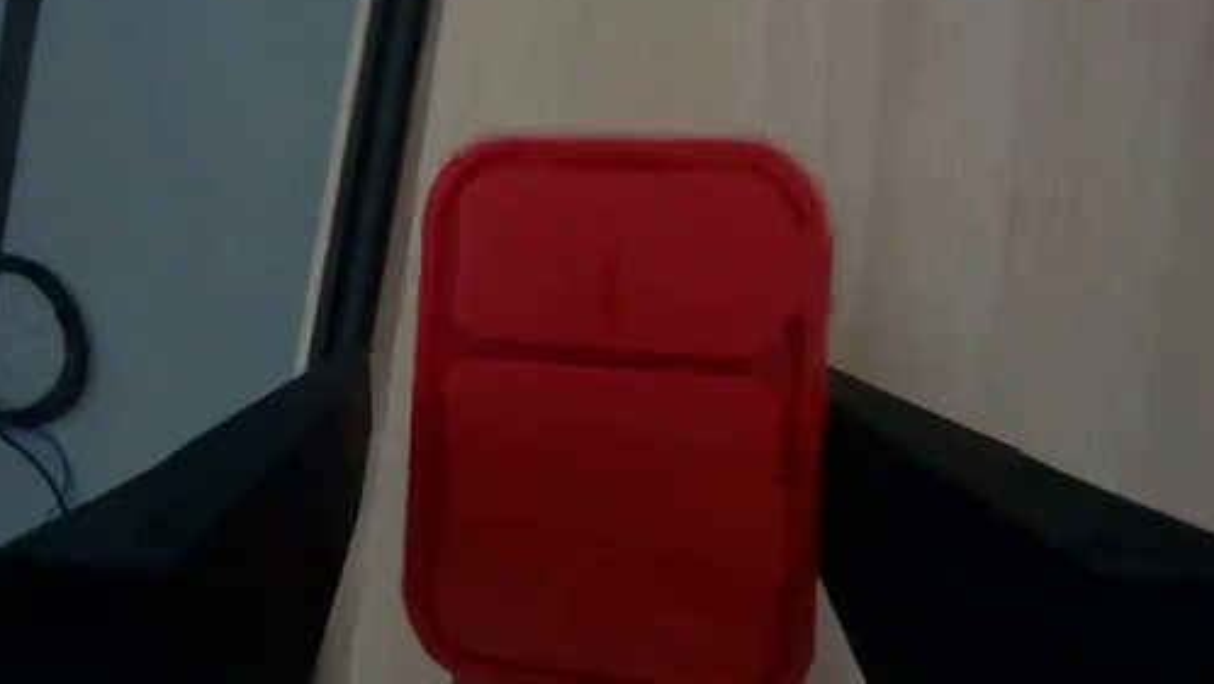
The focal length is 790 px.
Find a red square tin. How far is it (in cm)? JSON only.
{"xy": [619, 412], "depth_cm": 8.4}
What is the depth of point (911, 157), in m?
0.16
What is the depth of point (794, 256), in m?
0.08
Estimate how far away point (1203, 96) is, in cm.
14.7
